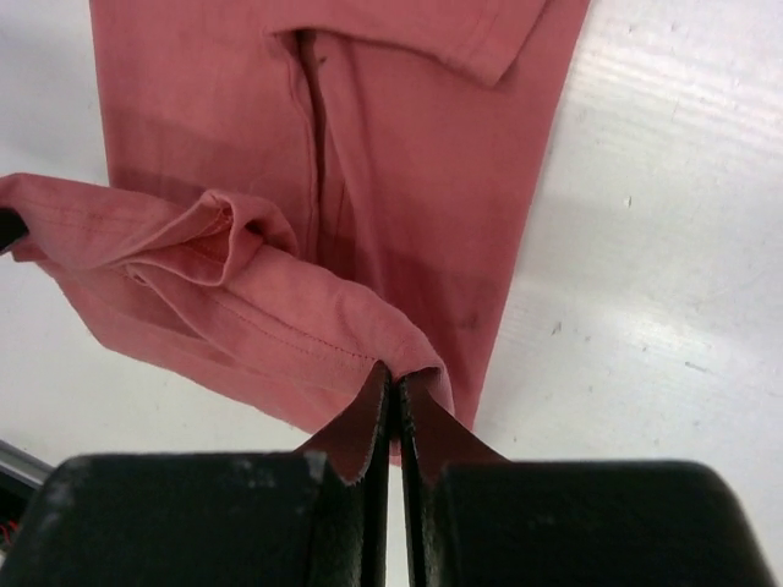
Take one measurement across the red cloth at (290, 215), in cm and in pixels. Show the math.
True span ~ 20.8 cm
Edge pixels: (22, 215), (525, 215)
Span in pixels = 525 - 22 = 503 px
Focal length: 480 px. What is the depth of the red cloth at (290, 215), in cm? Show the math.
Distance from the camera = focal length * true span / span in pixels = 480 * 20.8 / 503 = 19.8 cm
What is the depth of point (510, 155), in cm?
20.5
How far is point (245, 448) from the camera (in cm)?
31.8
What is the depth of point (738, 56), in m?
0.174
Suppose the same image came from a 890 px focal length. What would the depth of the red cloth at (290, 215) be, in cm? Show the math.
Distance from the camera = focal length * true span / span in pixels = 890 * 20.8 / 503 = 36.8 cm
